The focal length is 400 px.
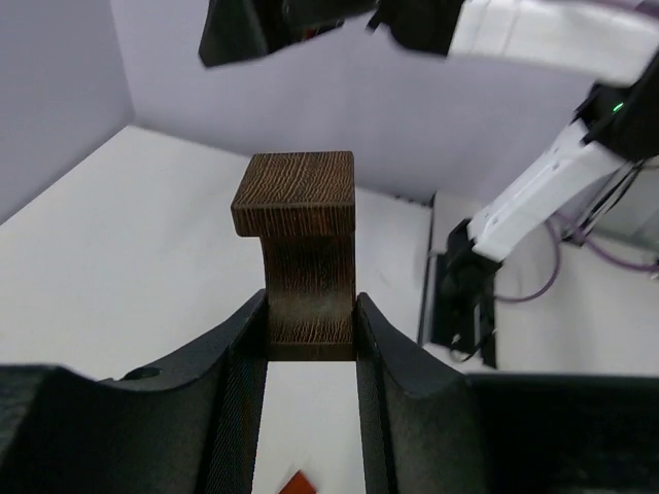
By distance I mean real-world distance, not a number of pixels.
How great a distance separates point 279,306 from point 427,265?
643 millimetres

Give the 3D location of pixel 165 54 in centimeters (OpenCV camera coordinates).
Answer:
(-32.6, -39.2, 80.0)

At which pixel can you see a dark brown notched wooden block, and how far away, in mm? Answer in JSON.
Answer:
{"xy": [299, 247], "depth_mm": 124}

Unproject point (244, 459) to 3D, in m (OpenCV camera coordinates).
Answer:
(-0.021, 0.053, 0.100)

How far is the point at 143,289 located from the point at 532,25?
23.13 inches

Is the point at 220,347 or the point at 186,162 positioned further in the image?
the point at 186,162

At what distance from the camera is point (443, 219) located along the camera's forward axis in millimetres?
823

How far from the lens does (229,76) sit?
80.2 cm

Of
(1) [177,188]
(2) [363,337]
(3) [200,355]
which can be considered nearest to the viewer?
(3) [200,355]

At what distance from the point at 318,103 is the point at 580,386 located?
0.821 metres

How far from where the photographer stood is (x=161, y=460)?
58 millimetres

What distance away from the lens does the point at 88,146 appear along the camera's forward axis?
80.6 centimetres

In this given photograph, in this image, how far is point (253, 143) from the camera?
0.895 metres

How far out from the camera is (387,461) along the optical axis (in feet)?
0.214

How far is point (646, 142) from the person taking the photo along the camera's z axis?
0.394m

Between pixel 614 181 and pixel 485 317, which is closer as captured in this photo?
pixel 485 317

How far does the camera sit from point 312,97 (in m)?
0.791

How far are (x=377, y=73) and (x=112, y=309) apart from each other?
591 millimetres
